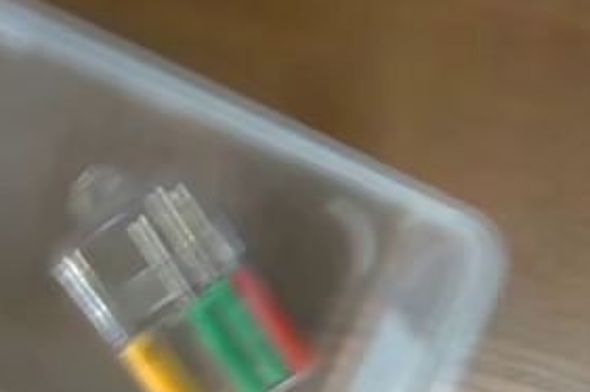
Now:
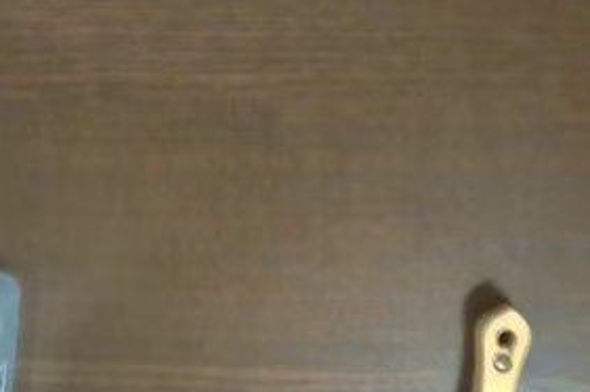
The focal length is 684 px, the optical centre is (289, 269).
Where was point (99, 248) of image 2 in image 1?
[495, 206]
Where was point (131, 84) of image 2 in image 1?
[588, 37]
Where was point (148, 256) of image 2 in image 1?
[542, 227]
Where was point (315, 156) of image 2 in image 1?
out of view
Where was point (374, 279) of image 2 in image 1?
out of view
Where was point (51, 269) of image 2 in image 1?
hidden
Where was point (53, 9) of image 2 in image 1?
out of view
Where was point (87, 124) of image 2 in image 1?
[527, 68]
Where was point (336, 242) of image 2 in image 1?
out of view
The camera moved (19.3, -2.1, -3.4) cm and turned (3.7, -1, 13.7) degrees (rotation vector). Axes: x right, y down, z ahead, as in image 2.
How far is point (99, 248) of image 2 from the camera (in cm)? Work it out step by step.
In image 1: (495, 206)
Lens distortion: small
Without the rotation = (495, 206) rotated by (-3.7, 1, -13.7) degrees = (491, 201)
Parallax in x = 491 - 99 = 392 px
Pixels from centre = 491 - 289 = 202 px
Depth = (focal length × move right - pixels from centre × move ahead) / parallax = (684 × 19.3 - 202 × (-3.4)) / 392 = (13201.2 - (-686.8)) / 392 = 13888 / 392 = 35.4 cm
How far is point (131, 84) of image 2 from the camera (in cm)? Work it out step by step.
In image 1: (588, 37)
Lens distortion: small
Without the rotation = (588, 37) rotated by (-3.7, 1, -13.7) degrees = (538, 19)
Parallax in x = 538 - 131 = 407 px
Pixels from centre = 538 - 289 = 249 px
Depth = (focal length × move right - pixels from centre × move ahead) / parallax = (684 × 19.3 - 249 × (-3.4)) / 407 = (13201.2 - (-846.6)) / 407 = 14047.8 / 407 = 34.5 cm
